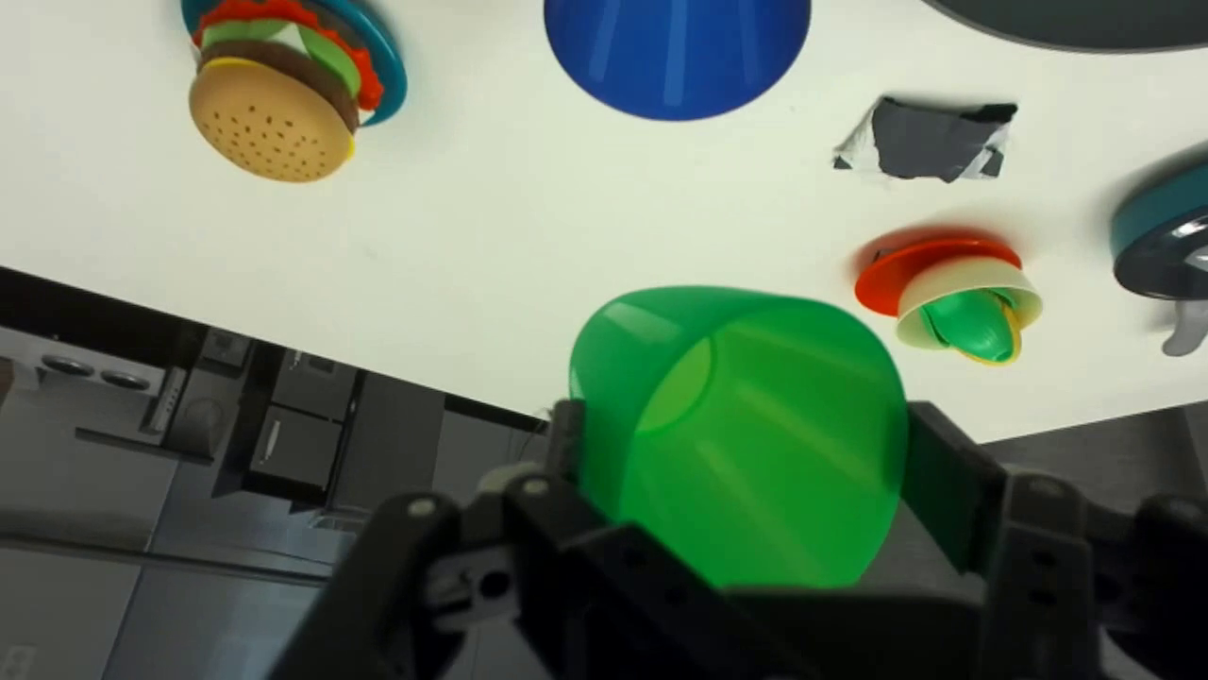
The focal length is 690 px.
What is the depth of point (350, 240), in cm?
50.8
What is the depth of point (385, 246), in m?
0.510
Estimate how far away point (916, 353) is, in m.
0.567
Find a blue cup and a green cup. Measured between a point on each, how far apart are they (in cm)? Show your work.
Blue cup: pixel (677, 59), depth ≈ 22.9 cm
Green cup: pixel (736, 383), depth ≈ 20.4 cm
Difference in the image plane ≈ 10.7 cm
Depth difference = 22.9 - 20.4 = 2.5 cm
Distance = sqrt(difference in the image plane^2 + depth difference^2) = sqrt(10.7^2 + 2.5^2) = 11.0 cm
